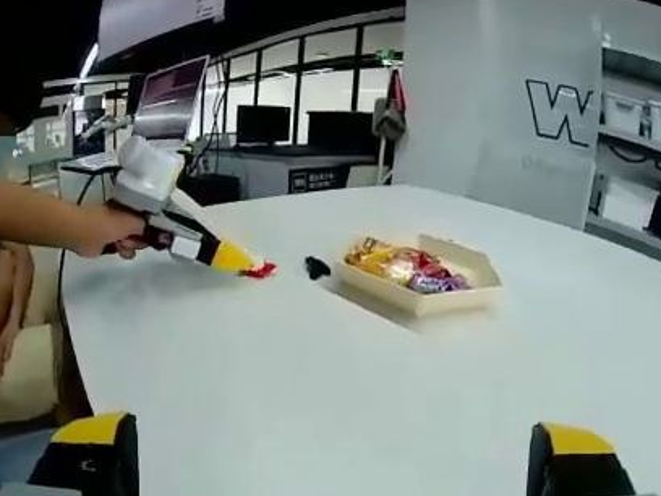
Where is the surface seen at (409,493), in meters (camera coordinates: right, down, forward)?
(0.045, 0.136, 0.151)

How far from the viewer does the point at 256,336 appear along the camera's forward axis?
29.4 centimetres

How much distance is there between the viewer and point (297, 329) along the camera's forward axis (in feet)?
1.015

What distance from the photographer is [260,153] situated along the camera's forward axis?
96.04 inches

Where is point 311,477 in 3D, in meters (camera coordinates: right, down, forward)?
(-0.010, 0.129, 0.161)

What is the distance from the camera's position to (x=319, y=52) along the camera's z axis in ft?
12.716

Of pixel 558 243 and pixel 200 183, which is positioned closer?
pixel 558 243

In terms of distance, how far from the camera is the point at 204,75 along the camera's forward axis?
2.360 feet

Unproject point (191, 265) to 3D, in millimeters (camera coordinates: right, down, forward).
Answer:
(-186, 21, 431)

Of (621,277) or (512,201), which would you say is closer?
(621,277)

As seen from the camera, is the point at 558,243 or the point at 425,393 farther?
the point at 558,243

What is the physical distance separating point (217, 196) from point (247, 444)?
8.104ft

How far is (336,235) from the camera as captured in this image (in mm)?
587

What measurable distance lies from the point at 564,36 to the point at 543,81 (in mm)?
472

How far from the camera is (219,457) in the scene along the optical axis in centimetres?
16.6

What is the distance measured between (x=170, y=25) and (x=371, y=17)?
3.439 m

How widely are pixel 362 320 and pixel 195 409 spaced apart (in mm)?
185

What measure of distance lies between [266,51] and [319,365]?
5255 mm

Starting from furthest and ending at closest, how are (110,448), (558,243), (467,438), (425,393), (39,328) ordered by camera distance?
(558,243), (39,328), (425,393), (467,438), (110,448)

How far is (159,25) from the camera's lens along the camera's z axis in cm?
64.2

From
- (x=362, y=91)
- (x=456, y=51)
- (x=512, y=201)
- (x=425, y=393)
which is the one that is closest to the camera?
(x=425, y=393)

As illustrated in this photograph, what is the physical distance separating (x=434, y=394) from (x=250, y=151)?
2.495 metres

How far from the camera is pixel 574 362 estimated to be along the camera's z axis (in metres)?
0.266
